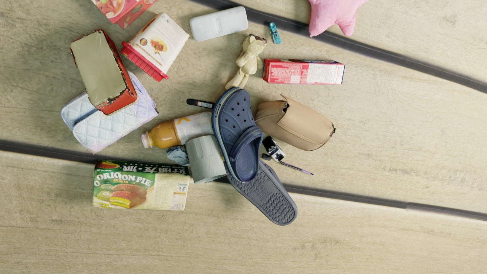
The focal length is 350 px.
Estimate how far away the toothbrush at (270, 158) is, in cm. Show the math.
Edge pixels: (262, 154), (311, 175)
Real size across the view ≈ 16.0 cm
Apparent size = √((311 - 262)² + (175 - 154)²) = 53 px
Distance = focal length × real size / apparent size = 350 × 16.0 / 53 = 105.7 cm
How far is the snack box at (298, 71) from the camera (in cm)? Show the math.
Edge pixels: (263, 71), (343, 72)
Real size across the view ≈ 21.0 cm
Apparent size = √((343 - 263)² + (72 - 71)²) = 80 px
Distance = focal length × real size / apparent size = 350 × 21.0 / 80 = 91.9 cm
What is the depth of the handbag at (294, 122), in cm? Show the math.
Edge pixels: (257, 105), (328, 140)
Real size across the view ≈ 20.8 cm
Apparent size = √((328 - 257)² + (140 - 105)²) = 79 px
Distance = focal length × real size / apparent size = 350 × 20.8 / 79 = 92.2 cm
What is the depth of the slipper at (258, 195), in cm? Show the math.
Edge pixels: (226, 168), (289, 224)
Real size across the view ≈ 23.9 cm
Apparent size = √((289 - 226)² + (224 - 168)²) = 84 px
Distance = focal length × real size / apparent size = 350 × 23.9 / 84 = 99.6 cm
